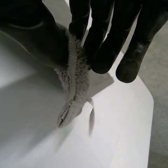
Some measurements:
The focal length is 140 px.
[request] Depth comparison between the surface at (14, 122) and the surface at (158, 61): which is farther? Tell me briefly.
[reply] The surface at (158, 61) is the more distant one.
[request] Depth comparison between the surface at (120, 113) and the surface at (22, 85): which is farther? Tell me briefly.
[reply] The surface at (120, 113) is the more distant one.
[request] Depth comparison between the surface at (120, 115) and the surface at (152, 132): which is farther? Tell me briefly.
[reply] The surface at (152, 132) is the more distant one.
